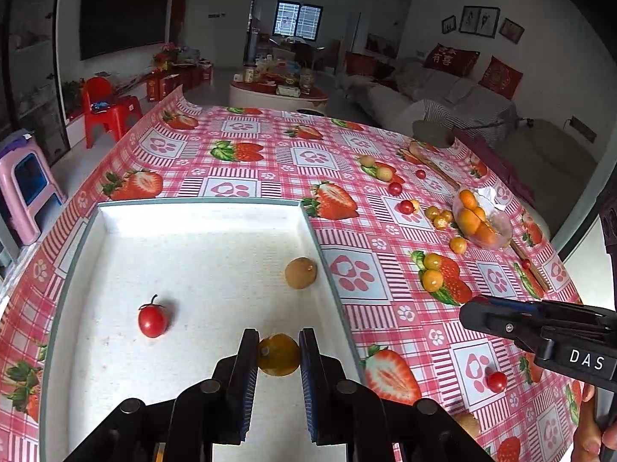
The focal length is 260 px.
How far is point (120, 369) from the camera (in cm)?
15.3
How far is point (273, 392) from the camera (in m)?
0.166
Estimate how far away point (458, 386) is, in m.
0.185
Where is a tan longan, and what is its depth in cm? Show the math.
Position in the image: (300, 273)
Edge pixels: (284, 277), (317, 269)
Apparent size = √((317 - 284)² + (277 - 269)²) = 34 px
Actual size ≈ 2.8 cm
Depth = focal length × actual size / apparent size = 260 × 2.8 / 34 = 21.4 cm
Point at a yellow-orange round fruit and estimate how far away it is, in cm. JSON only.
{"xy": [279, 355], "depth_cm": 11.1}
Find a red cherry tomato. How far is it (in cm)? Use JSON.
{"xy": [153, 320], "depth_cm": 16.5}
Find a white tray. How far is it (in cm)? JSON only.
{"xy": [200, 216], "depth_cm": 24.6}
